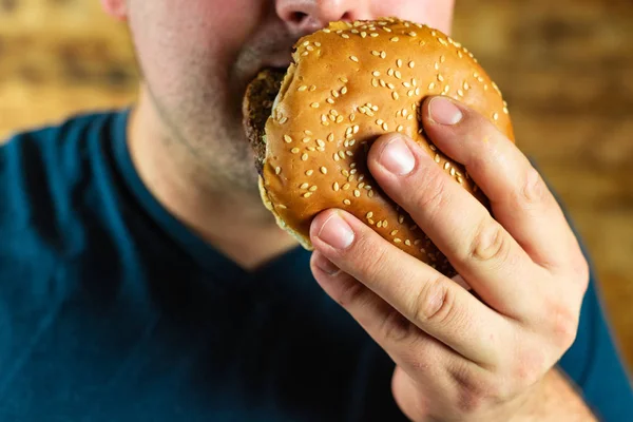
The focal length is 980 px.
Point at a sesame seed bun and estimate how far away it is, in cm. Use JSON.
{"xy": [355, 115], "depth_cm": 42.3}
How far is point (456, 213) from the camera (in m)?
0.42
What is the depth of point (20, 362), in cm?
55.2
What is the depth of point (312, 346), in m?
0.57
